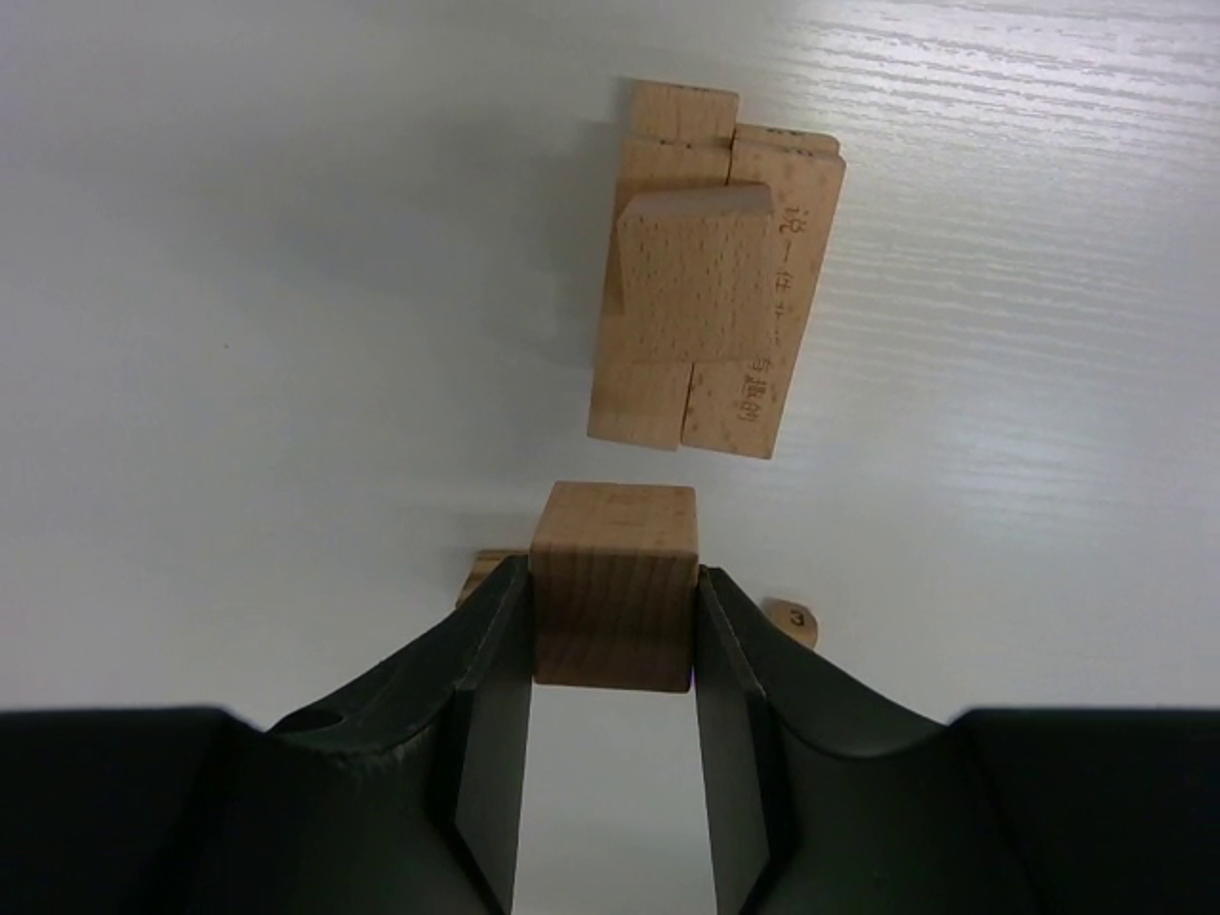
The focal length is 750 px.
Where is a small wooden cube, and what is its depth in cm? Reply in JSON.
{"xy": [616, 548], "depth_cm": 12.8}
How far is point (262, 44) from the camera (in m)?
0.188
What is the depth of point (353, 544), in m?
0.265
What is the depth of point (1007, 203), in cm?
18.5
